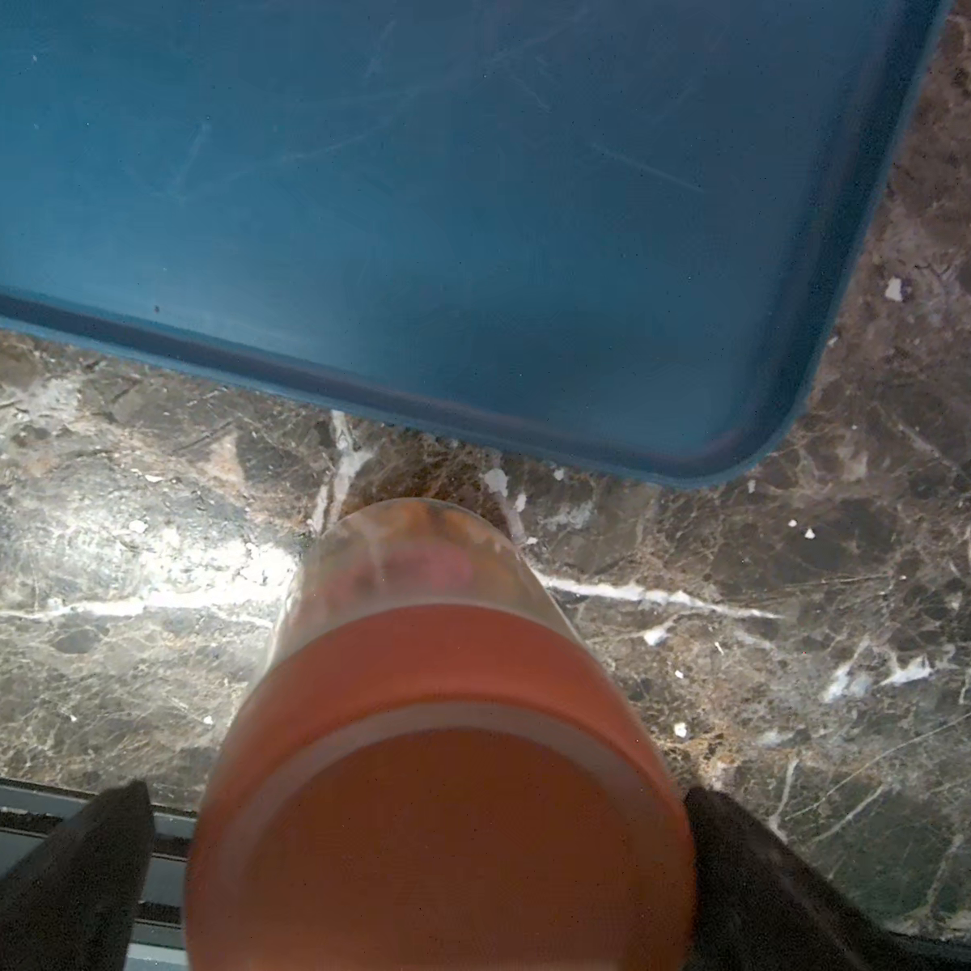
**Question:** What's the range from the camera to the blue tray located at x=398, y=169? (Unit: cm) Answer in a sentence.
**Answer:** The blue tray located at x=398, y=169 lies at roughly 15.7cm from the camera.

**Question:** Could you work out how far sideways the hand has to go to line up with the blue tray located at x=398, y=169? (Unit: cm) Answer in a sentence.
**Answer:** I need to move sideways to line up with the blue tray located at x=398, y=169, and the move is 0.5cm to the left.

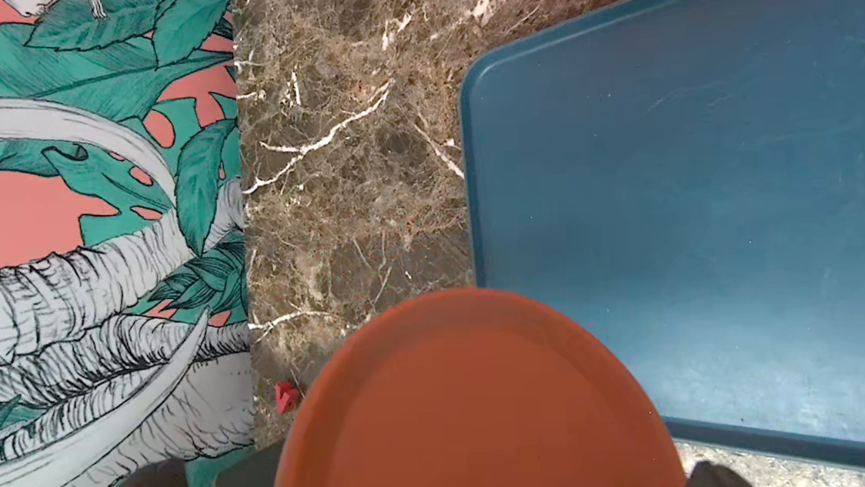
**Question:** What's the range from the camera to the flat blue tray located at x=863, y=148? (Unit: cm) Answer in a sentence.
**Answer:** The flat blue tray located at x=863, y=148 lies at roughly 27.6cm from the camera.

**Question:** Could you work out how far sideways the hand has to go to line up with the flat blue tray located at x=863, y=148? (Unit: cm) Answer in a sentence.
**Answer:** I need to move sideways to line up with the flat blue tray located at x=863, y=148, and the move is 22.7cm to the right.

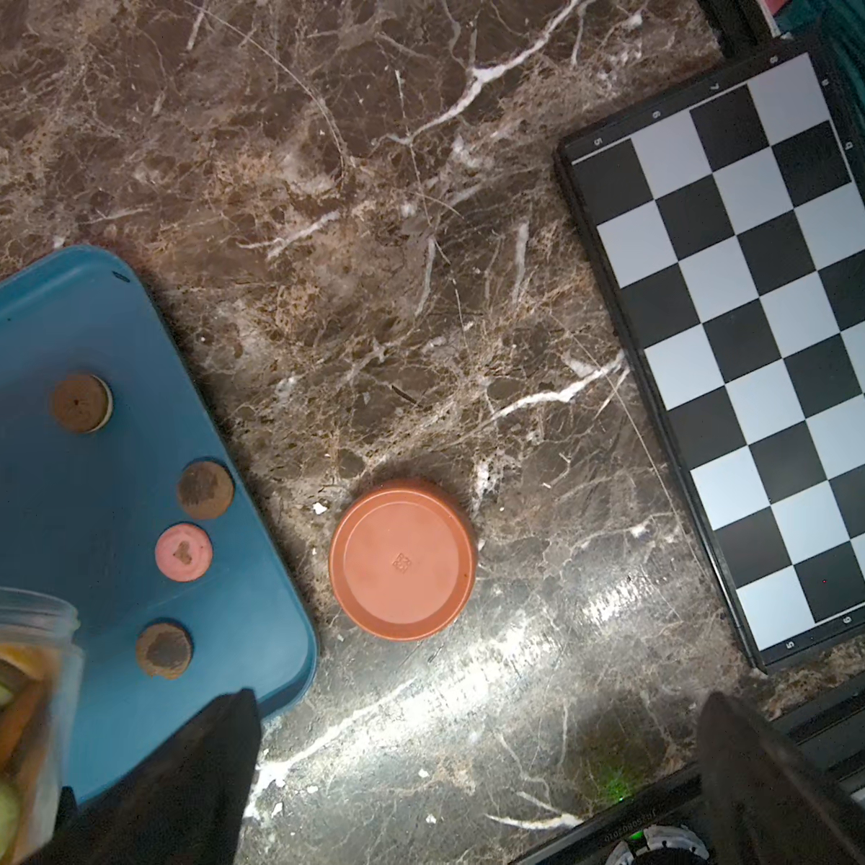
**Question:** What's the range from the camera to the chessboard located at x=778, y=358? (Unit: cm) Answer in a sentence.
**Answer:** The chessboard located at x=778, y=358 lies at roughly 24.6cm from the camera.

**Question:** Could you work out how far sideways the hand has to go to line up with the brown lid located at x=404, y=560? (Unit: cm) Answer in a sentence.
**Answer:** I need to move sideways to line up with the brown lid located at x=404, y=560, and the move is 4.0cm to the left.

